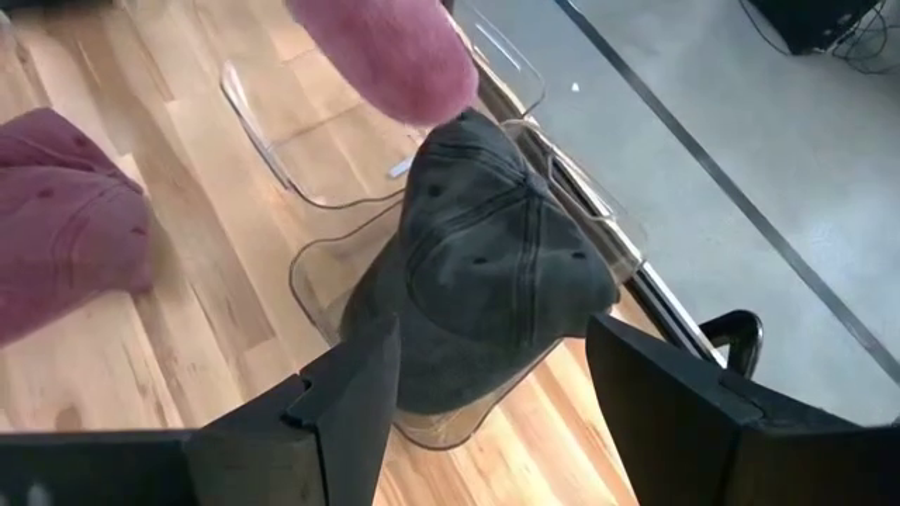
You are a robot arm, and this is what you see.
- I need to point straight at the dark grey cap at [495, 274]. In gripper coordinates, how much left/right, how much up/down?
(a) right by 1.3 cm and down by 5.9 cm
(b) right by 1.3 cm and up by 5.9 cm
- a
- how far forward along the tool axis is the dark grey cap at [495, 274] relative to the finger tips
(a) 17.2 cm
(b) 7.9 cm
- a
